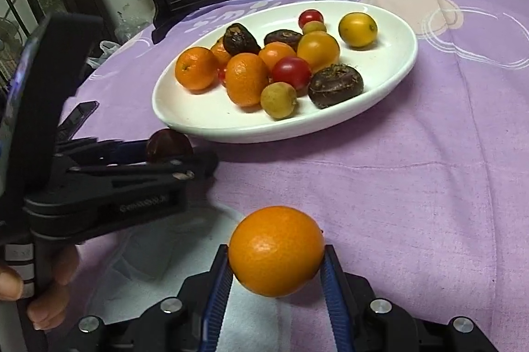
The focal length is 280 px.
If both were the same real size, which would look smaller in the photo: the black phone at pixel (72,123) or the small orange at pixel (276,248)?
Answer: the black phone
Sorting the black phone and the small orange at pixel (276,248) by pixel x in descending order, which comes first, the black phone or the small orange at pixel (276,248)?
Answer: the small orange
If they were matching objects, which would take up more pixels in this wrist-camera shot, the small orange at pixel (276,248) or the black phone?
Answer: the small orange
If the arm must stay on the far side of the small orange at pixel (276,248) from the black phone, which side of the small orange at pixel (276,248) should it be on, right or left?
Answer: right
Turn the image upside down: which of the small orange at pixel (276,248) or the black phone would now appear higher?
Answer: the small orange
